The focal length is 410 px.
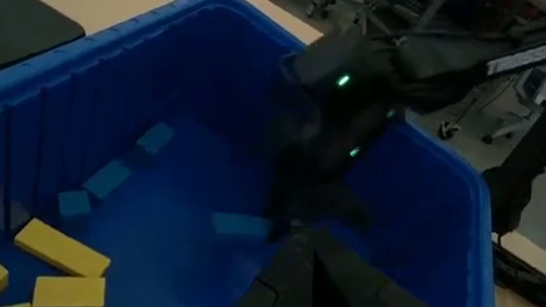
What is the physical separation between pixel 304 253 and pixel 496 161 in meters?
3.16

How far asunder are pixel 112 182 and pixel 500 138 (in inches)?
129.55

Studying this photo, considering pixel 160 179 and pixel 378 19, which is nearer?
pixel 160 179

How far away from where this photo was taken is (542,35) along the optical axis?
0.46m

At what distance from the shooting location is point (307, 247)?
0.09 m

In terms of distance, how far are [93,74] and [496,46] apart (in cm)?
41.9

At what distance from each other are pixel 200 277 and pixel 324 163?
0.19 m

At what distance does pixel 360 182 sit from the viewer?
0.55 meters

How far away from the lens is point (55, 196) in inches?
16.68

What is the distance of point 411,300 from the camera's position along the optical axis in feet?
0.21

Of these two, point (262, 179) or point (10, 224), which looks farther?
point (262, 179)

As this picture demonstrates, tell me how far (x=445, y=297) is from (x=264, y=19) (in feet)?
1.28

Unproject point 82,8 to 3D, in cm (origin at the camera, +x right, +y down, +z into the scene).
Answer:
(-34.1, -25.9, 73.4)

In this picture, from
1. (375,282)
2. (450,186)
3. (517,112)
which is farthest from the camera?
(517,112)

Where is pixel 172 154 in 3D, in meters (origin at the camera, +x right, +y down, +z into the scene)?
(-0.139, 0.002, 0.562)

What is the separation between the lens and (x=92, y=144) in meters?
0.43

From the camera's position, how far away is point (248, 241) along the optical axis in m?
0.50

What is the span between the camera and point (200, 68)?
0.57m

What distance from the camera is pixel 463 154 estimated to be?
270.5 centimetres

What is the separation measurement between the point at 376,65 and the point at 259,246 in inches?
10.18

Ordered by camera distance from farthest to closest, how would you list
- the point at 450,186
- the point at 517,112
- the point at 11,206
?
the point at 517,112, the point at 450,186, the point at 11,206

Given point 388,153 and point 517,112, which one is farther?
point 517,112

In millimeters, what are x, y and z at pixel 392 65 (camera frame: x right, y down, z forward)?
(123, -90, 422)
